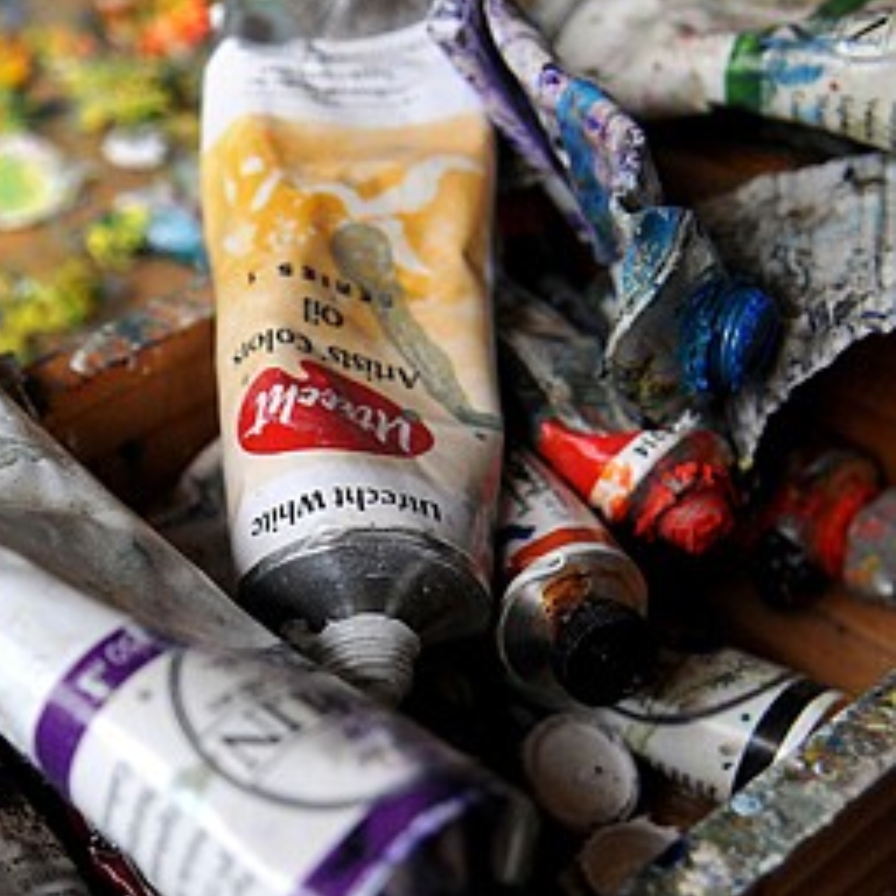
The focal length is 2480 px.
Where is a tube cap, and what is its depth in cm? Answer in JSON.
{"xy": [579, 771], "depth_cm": 44.2}
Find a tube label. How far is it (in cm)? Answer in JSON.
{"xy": [243, 792], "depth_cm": 34.3}
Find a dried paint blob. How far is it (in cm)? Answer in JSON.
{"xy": [15, 180], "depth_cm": 62.6}
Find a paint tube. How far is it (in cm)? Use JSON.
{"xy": [117, 670], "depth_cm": 36.0}
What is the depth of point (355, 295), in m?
0.447
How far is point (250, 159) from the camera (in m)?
0.470
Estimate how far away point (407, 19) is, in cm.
49.0
